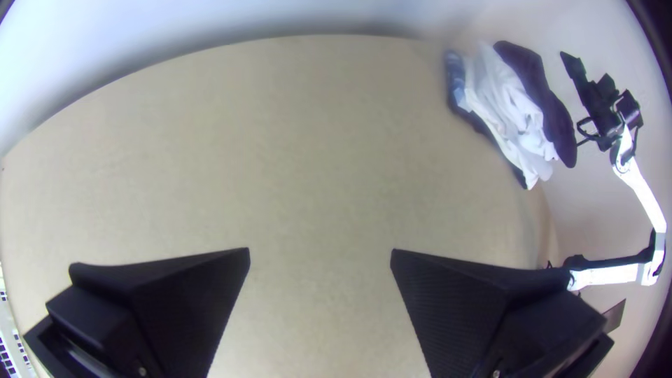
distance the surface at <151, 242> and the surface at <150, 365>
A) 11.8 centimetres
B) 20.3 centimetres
B

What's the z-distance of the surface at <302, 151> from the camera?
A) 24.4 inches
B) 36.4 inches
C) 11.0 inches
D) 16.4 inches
C

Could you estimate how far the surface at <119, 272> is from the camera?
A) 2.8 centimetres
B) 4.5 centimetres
B

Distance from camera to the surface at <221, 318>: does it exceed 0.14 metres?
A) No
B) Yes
A

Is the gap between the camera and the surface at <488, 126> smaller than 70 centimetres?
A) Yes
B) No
A

